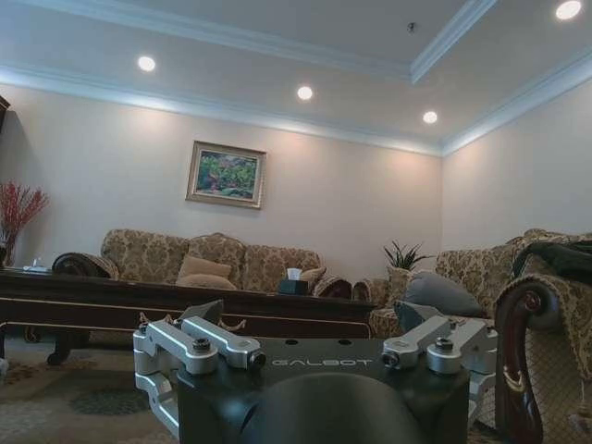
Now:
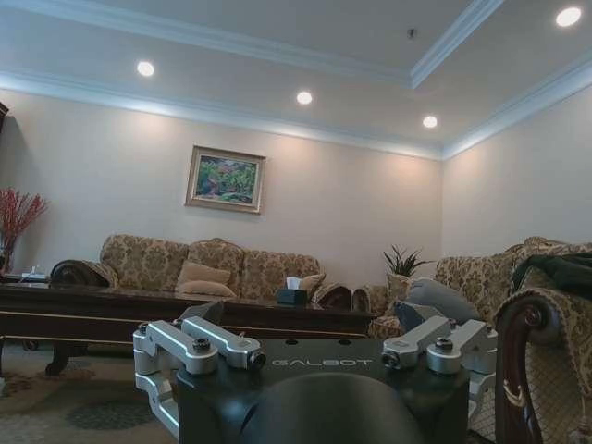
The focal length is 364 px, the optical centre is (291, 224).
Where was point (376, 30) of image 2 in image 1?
[376, 23]
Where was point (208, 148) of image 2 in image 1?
[209, 143]
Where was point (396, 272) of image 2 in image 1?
[396, 266]
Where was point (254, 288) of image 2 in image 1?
[255, 282]
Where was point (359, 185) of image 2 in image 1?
[359, 180]
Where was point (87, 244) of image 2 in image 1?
[88, 237]
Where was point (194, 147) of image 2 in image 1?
[195, 142]
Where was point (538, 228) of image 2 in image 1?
[538, 222]
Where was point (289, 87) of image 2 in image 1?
[290, 82]
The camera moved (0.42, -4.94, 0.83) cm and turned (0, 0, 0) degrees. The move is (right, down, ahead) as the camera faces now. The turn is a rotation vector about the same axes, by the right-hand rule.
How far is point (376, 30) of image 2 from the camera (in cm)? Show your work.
In image 1: (376, 23)
Lens distortion: small
Corrected for the turn = (376, 23) rotated by (0, 0, 0) degrees = (376, 23)
Disparity in y = 23 - 30 = -7 px, too small to triangulate
Estimated depth ~ 279.3 cm
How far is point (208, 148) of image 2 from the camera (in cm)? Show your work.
In image 1: (209, 143)
Lens distortion: small
Corrected for the turn = (209, 143) rotated by (0, 0, 0) degrees = (209, 143)
Disparity in y = 143 - 148 = -5 px, too small to triangulate
Estimated depth ~ 381.9 cm
